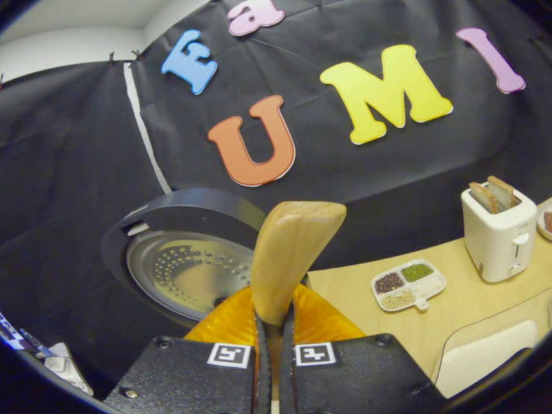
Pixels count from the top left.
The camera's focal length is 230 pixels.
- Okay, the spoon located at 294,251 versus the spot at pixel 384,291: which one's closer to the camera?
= spoon located at 294,251
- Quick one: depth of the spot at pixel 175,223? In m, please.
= 0.159
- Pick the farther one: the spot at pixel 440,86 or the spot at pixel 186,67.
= spot at pixel 186,67
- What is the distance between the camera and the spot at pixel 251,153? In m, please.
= 0.753
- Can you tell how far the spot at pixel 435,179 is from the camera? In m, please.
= 0.564
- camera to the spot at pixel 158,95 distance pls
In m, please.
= 0.824
